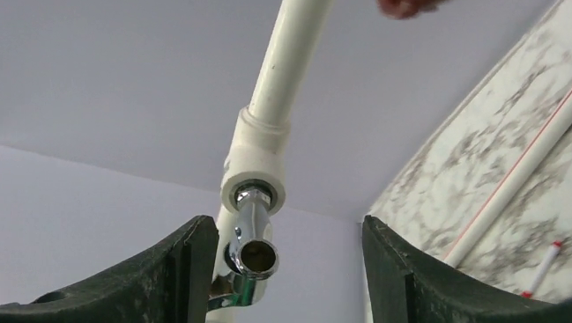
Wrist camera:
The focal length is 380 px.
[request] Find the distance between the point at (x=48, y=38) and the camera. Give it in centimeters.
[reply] 65.5 cm
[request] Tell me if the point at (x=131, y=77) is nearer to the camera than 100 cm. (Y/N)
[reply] Y
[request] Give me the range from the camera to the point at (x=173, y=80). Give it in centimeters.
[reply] 71.1 cm
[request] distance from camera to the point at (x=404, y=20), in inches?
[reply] 23.3 in
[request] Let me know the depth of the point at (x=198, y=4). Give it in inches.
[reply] 23.3 in
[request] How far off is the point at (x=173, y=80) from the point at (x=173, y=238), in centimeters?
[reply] 64.0 cm
